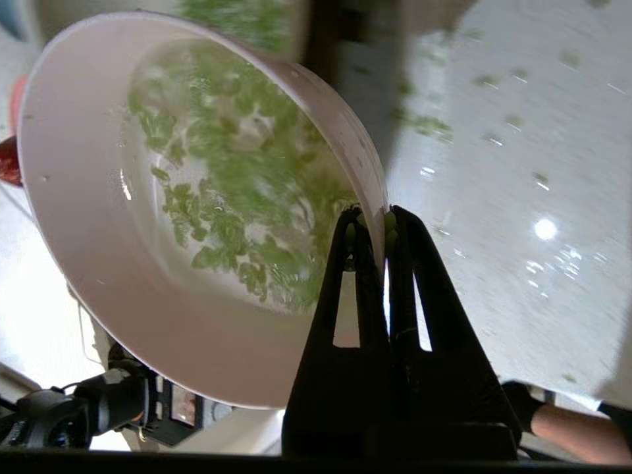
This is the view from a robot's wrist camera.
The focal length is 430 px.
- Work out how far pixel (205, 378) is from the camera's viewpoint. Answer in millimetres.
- roughly 181 mm
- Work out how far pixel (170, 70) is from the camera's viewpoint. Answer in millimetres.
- roughly 163 mm
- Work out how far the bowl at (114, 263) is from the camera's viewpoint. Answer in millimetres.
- roughly 197 mm
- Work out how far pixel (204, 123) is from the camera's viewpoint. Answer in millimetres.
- roughly 175 mm
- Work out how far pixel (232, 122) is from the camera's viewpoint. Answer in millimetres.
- roughly 169 mm
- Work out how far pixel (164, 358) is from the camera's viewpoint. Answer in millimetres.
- roughly 187 mm
